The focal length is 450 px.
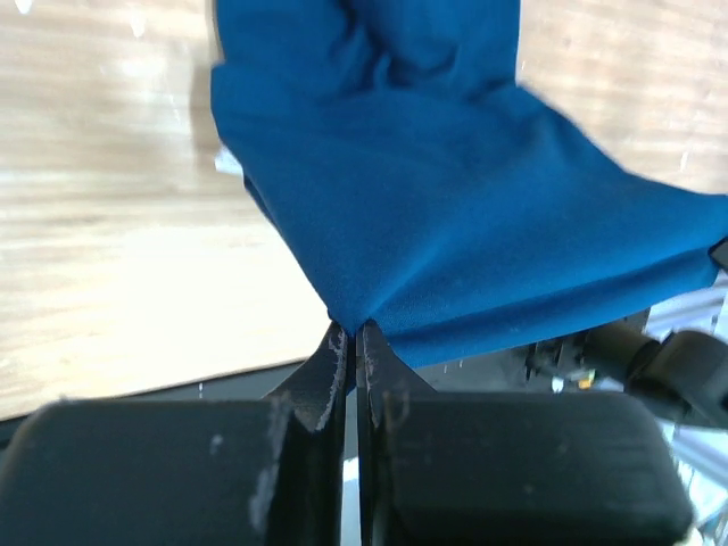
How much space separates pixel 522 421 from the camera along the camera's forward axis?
33 millimetres

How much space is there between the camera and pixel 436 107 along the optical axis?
29.1 cm

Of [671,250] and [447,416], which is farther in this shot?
[671,250]

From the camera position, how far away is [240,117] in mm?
244

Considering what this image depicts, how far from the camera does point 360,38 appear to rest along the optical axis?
27.0cm

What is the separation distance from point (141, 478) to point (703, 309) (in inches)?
30.50

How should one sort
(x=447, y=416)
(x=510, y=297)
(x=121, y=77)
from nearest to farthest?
(x=447, y=416) → (x=510, y=297) → (x=121, y=77)

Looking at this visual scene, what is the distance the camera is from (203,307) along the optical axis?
0.288 meters

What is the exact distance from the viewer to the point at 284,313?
318mm

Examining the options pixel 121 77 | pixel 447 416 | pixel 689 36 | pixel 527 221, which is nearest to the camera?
pixel 447 416

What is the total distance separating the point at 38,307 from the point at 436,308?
0.727 feet

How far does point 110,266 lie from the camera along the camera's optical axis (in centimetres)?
25.5

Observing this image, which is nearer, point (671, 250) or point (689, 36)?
point (671, 250)

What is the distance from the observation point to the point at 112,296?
260 millimetres

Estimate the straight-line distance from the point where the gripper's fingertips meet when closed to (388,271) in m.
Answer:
0.025

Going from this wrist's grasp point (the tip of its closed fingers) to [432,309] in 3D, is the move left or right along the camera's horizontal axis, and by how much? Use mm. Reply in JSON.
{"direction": "right", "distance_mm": 28}

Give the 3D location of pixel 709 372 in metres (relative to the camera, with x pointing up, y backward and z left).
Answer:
(-0.085, -0.387, -0.301)

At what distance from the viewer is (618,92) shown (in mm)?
410

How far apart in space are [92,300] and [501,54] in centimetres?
31.6

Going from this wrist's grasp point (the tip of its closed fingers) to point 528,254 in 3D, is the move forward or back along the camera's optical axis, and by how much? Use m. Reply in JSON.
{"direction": "forward", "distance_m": 0.041}

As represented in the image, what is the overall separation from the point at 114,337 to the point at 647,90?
19.87 inches

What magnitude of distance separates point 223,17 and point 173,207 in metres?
0.108

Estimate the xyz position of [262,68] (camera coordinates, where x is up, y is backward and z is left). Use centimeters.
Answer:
(11.6, -24.8, 5.8)

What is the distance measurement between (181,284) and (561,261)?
21.7 cm

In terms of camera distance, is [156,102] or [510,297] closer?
[510,297]

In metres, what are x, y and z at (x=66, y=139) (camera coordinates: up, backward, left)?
(0.070, -0.227, 0.153)

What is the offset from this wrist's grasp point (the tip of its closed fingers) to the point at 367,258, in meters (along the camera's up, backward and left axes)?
(0.024, -0.013, -0.004)
